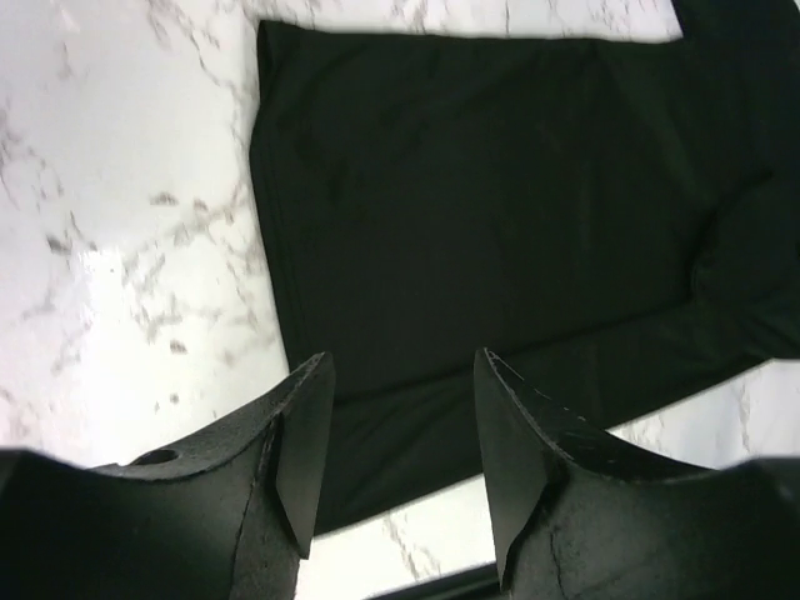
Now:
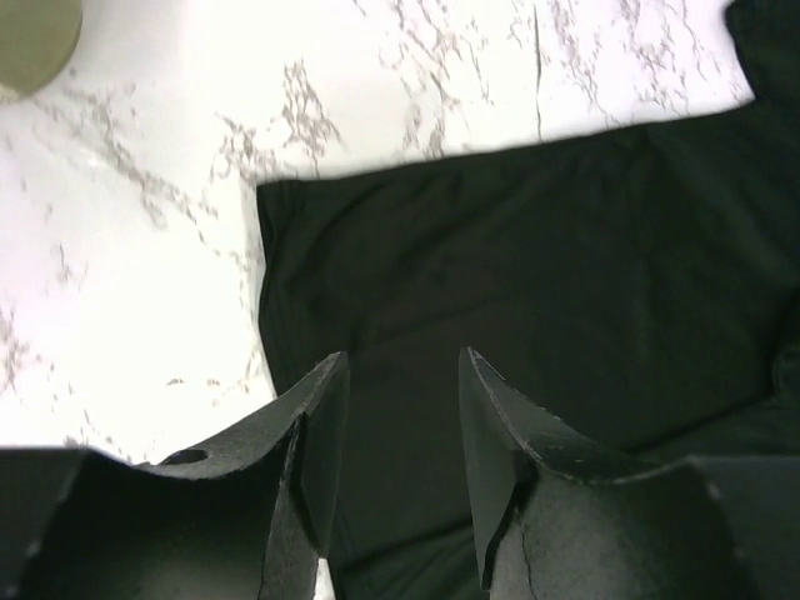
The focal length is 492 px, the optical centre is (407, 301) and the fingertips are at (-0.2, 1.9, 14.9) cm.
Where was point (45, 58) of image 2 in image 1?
out of view
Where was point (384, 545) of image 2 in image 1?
[348, 393]
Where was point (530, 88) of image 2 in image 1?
out of view
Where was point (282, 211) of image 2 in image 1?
[279, 52]
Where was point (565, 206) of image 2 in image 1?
[526, 98]
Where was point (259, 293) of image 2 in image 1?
[251, 127]
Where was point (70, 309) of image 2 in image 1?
[68, 109]
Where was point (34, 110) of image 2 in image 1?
out of view
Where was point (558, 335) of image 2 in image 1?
[515, 214]
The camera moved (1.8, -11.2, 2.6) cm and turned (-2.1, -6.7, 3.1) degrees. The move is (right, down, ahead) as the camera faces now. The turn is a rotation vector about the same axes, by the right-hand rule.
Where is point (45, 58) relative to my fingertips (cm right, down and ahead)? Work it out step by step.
Same point in image 1: out of view, so can't triangulate
Estimated depth ~ 23.0 cm
Right of the camera ~ -17.2 cm
Down from the camera ~ -11.6 cm
Offset = (right, down, depth) - fingertips = (-17.2, -11.6, 23.0) - (-0.2, 1.9, 14.9) = (-17.0, -13.5, 8.1) cm
Between the fingers? no
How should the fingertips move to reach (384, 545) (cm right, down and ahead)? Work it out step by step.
Same point in image 1: (348, 393)
Lens distortion: small
Corrected for the turn = (348, 393) rotated by (2.1, 6.7, -3.1) degrees = (410, 375)
Parallax in y = 375 - 545 = -170 px
Pixels from centre = 375 - 301 = 74 px
Depth = (focal length * move down - pixels from centre * move ahead) / parallax = (492 * (-11.2) - 74 * 2.6) / (-170) = (-5510.4 - 192.4) / (-170) = -5702.8 / (-170) = 33.5 cm
Right of the camera ~ -1.6 cm
Down from the camera ~ 16.8 cm
Offset = (right, down, depth) - fingertips = (-1.6, 16.8, 33.5) - (-0.2, 1.9, 14.9) = (-1.4, 14.9, 18.6) cm
Between the fingers? no
